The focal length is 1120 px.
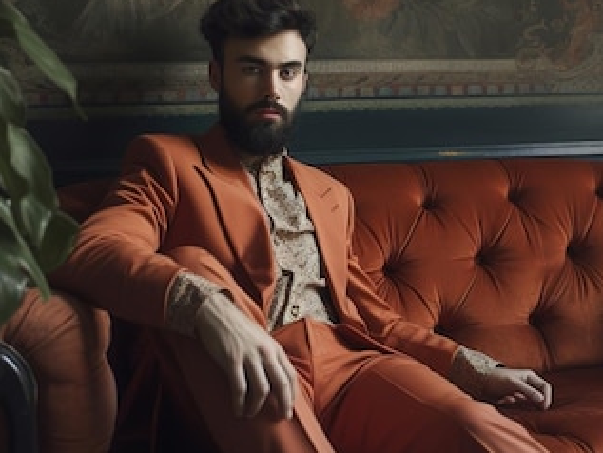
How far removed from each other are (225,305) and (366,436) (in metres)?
0.34

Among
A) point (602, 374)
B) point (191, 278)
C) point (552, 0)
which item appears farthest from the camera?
point (552, 0)

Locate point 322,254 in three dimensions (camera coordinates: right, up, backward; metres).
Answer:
(0.04, -0.05, -1.95)

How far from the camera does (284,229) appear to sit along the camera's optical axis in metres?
1.95

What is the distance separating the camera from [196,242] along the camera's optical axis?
1.85m

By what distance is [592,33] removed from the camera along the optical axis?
2589 millimetres

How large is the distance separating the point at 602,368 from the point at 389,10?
887mm

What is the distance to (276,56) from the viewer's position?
1976mm

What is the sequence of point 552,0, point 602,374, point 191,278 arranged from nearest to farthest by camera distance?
1. point 191,278
2. point 602,374
3. point 552,0

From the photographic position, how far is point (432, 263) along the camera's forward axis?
222 centimetres

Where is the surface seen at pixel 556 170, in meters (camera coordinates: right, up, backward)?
(0.55, 0.12, -2.37)

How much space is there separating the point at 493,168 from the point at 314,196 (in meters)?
0.52

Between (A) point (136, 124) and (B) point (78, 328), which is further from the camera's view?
(A) point (136, 124)

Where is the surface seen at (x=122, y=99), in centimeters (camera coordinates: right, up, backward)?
(-35, 25, -226)

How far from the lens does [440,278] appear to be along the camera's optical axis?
2.22 m

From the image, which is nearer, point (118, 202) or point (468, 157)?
point (118, 202)

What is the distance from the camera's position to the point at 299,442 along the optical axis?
1500 mm

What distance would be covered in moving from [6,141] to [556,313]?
57.0 inches

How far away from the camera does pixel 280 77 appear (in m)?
1.98

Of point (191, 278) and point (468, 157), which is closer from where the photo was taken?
point (191, 278)

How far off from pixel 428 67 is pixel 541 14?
0.31 metres

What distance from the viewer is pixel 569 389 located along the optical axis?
2050 mm

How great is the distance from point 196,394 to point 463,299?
79 centimetres
